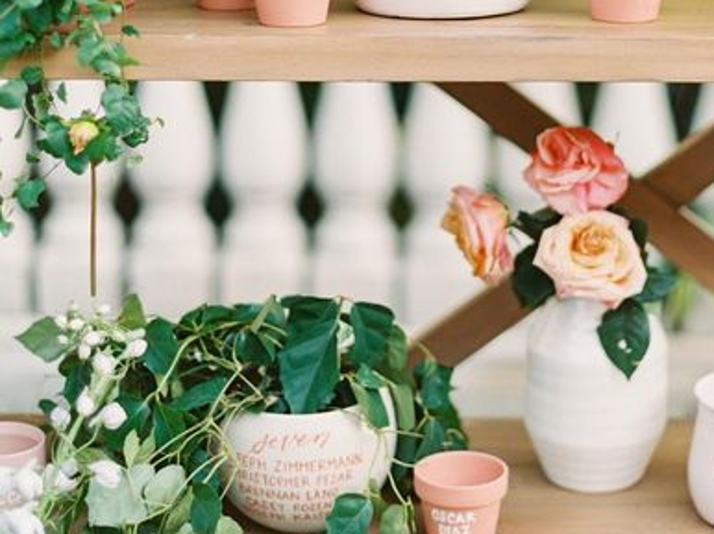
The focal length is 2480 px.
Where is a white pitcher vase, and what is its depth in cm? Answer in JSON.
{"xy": [590, 400], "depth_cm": 175.4}
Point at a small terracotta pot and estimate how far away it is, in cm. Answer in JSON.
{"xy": [461, 501], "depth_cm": 164.7}
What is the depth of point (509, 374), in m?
2.29
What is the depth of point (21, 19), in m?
1.56
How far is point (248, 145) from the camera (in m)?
2.35
